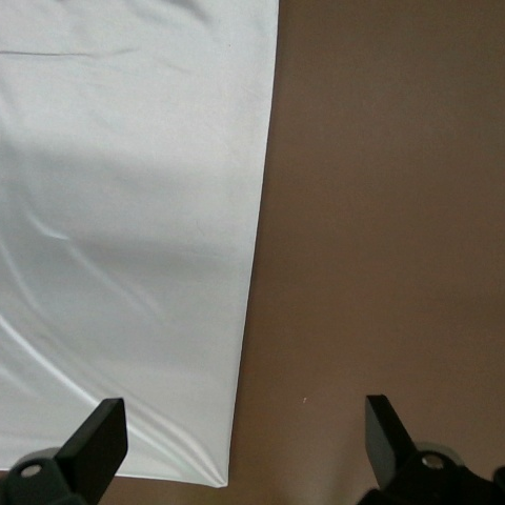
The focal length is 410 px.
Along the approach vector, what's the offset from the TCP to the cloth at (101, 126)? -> 301 millimetres.
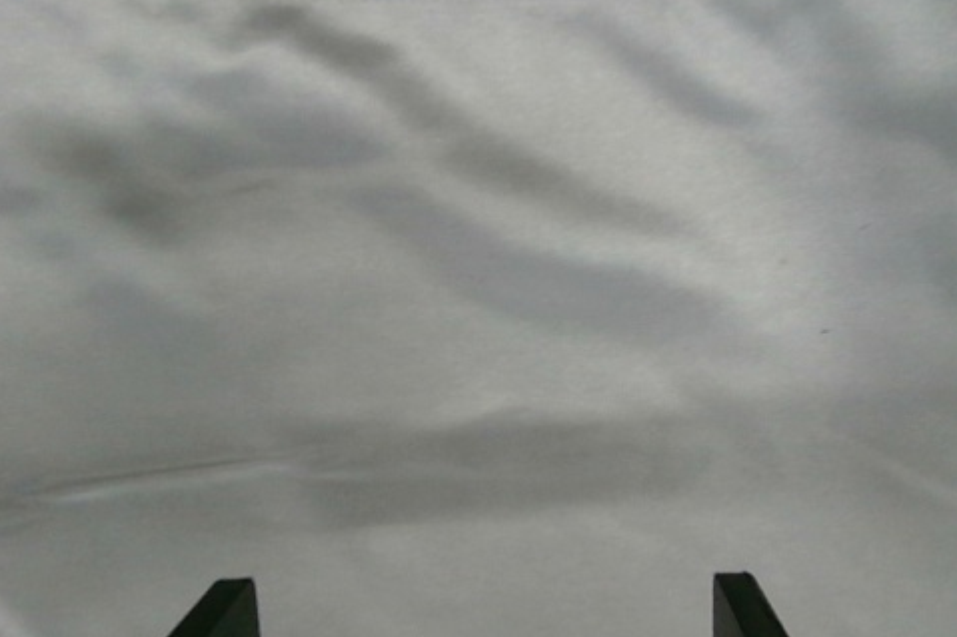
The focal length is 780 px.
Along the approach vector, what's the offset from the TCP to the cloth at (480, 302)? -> 66 millimetres.
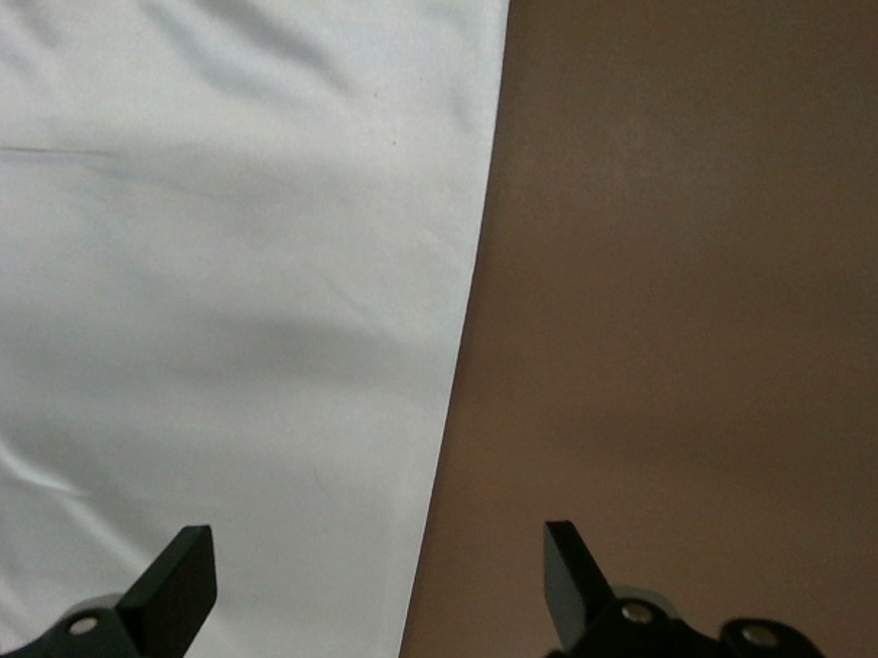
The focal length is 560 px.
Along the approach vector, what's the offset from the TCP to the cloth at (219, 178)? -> 141 millimetres.
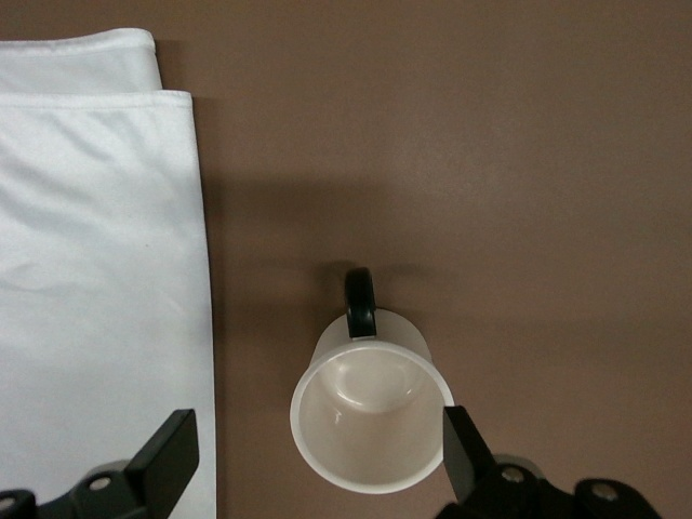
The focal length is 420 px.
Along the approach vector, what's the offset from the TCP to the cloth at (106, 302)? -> 162 millimetres.
